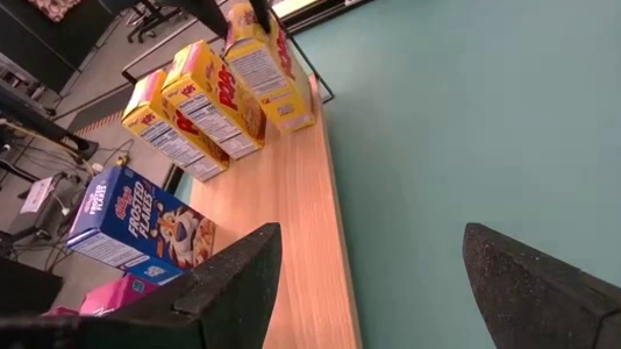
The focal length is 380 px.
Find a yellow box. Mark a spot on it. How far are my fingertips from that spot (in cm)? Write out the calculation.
Where the fingertips would meet: pixel (374, 239), depth ≈ 11.0 cm
Yellow box: pixel (154, 121), depth ≈ 39.7 cm
Forward = object depth − fingertip depth = 39.7 − 11.0 = 28.7 cm
Right of the fingertips ≈ -20.7 cm
Down from the fingertips ≈ -7.4 cm
Total distance = √(forward² + right² + down²) = √(28.7² + (-20.7)² + (-7.4)²) = 36.2 cm
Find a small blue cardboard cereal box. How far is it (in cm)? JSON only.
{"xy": [138, 229], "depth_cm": 32.1}
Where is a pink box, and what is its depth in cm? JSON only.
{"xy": [120, 292], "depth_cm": 22.9}
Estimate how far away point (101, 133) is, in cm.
347.8
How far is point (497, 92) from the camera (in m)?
0.379
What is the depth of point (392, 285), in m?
0.320
